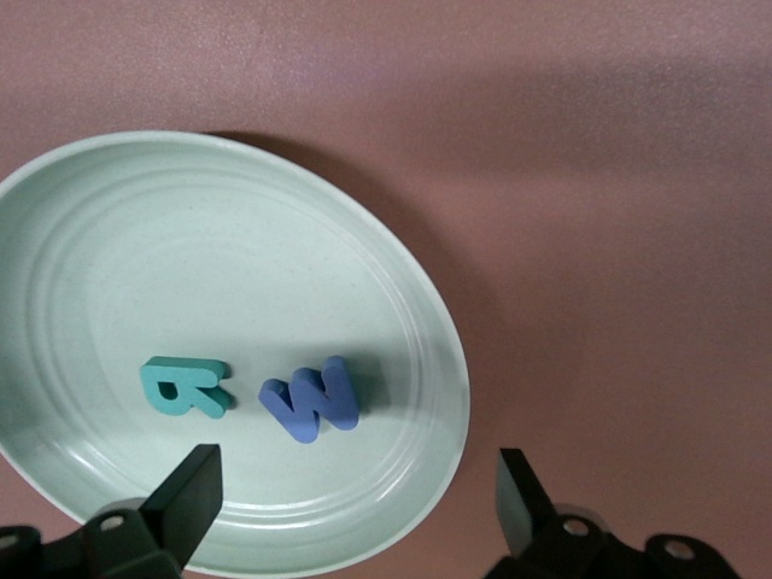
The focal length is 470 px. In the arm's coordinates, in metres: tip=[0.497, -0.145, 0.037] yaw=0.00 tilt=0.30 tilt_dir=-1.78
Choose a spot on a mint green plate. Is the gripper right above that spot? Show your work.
Mint green plate: at (151, 244)
Spot straight below the gripper: (371, 404)
Error right in the image ≈ -0.082 m
Error up in the image ≈ 0.072 m
Image right, in the arm's axes = (cos(yaw), sin(yaw)) = (cos(0.00), sin(0.00)) = (1.000, 0.000)
Image up, in the arm's axes = (-sin(yaw), cos(yaw)) = (0.000, 1.000)
Move = error right · image right + error up · image up = -0.082 · (1.000, 0.000) + 0.072 · (0.000, 1.000) = (-0.082, 0.072) m
Goal = tip + move = (0.497, -0.145) + (-0.082, 0.072) = (0.415, -0.073) m
Distance to move = √((-0.082)² + 0.072²) = 0.109 m
Lined up (within 0.02 m)? 0.109 ≥ 0.02, so no
